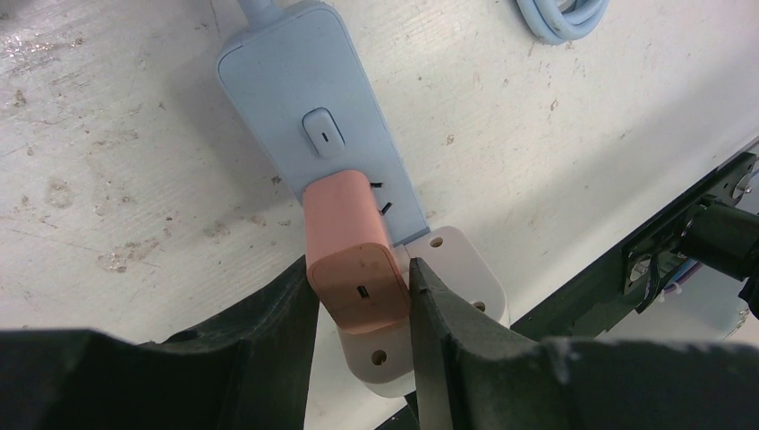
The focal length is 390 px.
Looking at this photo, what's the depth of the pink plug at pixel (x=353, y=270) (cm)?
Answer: 12.1cm
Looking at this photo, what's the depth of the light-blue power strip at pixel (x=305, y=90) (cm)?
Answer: 12.5cm
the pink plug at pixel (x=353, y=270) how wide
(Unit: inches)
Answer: 1.0in
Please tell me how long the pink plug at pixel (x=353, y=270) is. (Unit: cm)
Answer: 5.8cm
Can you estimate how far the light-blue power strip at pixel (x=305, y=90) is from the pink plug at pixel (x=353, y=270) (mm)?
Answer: 60mm
